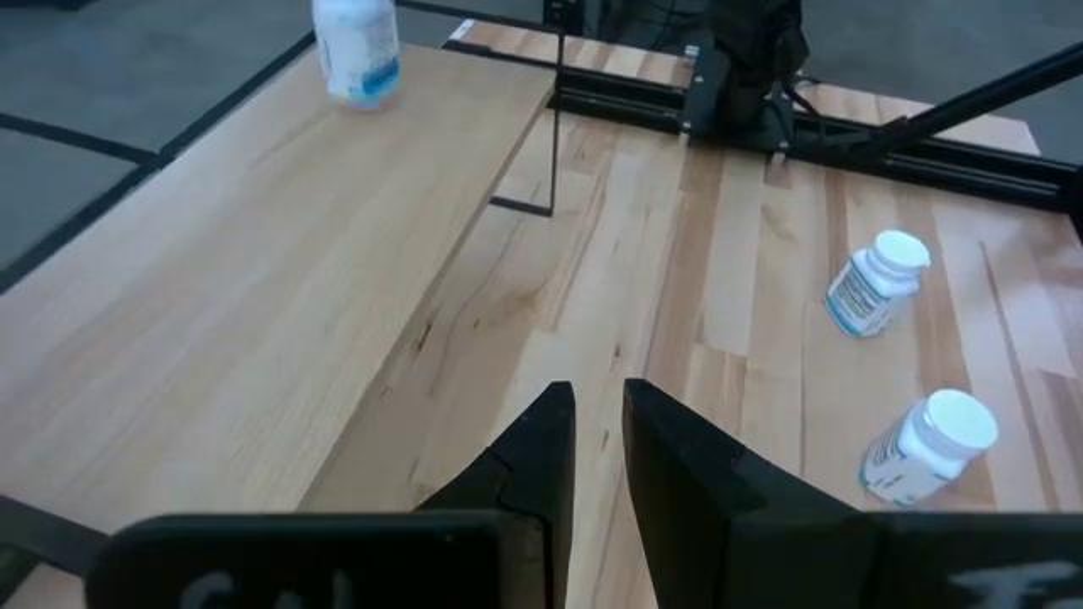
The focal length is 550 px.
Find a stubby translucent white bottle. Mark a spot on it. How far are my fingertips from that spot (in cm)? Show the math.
Where the fingertips would meet: pixel (597, 406), depth ~ 11.0 cm
Stubby translucent white bottle: pixel (877, 279), depth ~ 42.5 cm
Forward = object depth - fingertip depth = 42.5 - 11.0 = 31.5 cm
Right of the fingertips ~ 24.8 cm
Down from the fingertips ~ -4.3 cm
Straight-line distance = sqrt(forward**2 + right**2 + down**2) = sqrt(31.5**2 + 24.8**2 + (-4.3)**2) = 40.3 cm
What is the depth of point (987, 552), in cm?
3.5
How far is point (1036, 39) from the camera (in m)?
2.719
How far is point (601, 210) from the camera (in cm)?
55.5
